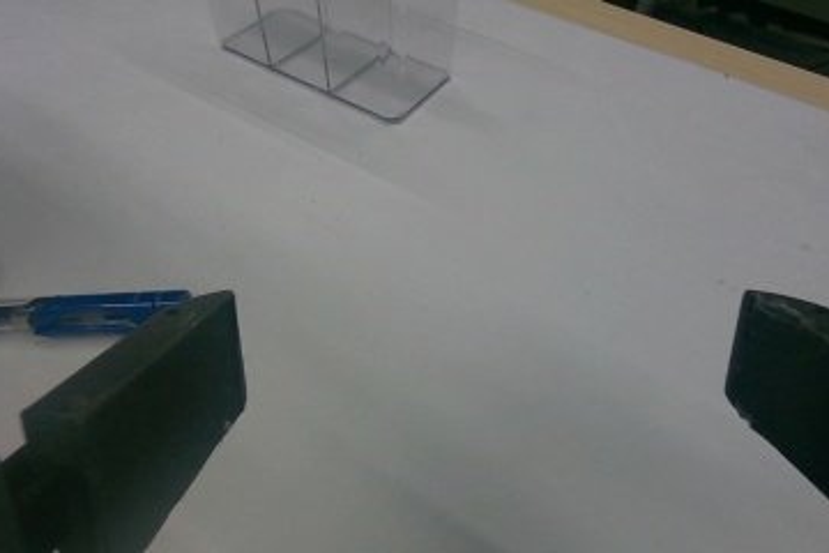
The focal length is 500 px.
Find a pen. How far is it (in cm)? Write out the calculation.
Pixel: (90, 312)
Edges: (69, 295), (71, 334)
Size in the image = sqrt((71 - 69)**2 + (334 - 295)**2) = 39 px
True size ~ 1.3 cm
Distance from the camera = focal length * true size / size in the image = 500 * 1.3 / 39 = 16.7 cm
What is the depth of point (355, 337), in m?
0.18
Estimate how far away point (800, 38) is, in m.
1.55
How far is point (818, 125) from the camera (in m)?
0.28
